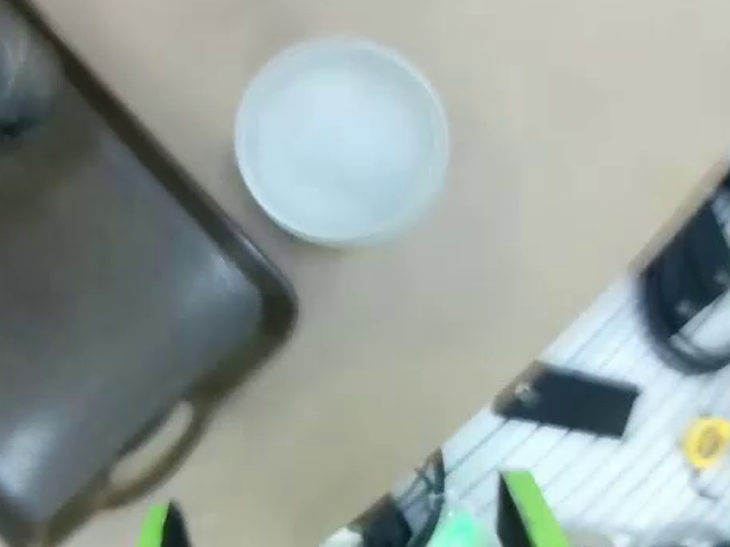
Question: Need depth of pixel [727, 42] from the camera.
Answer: I'd say 0.430 m.

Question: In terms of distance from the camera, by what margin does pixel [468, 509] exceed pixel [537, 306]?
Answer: That's about 0.163 m.

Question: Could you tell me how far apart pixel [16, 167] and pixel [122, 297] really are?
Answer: Estimated: 0.108 m.

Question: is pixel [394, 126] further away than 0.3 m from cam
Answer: yes

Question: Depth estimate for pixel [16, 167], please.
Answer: 0.308 m, roughly.

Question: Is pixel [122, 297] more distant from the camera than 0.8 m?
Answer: no

